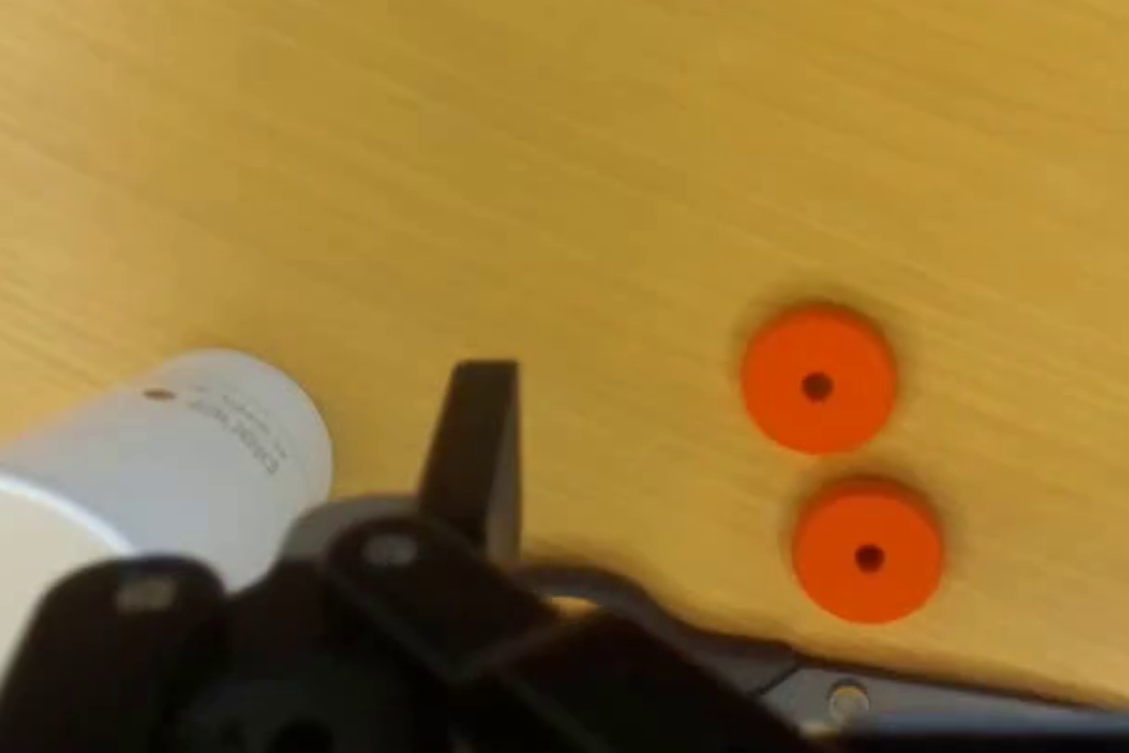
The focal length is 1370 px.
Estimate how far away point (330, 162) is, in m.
0.346
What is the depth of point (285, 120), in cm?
34.4
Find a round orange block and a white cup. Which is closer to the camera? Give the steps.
Round orange block: at (864, 531), depth ≈ 33.7 cm
White cup: at (182, 465), depth ≈ 29.2 cm
Depths: 29.2 < 33.7
Answer: white cup
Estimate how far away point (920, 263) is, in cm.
32.8
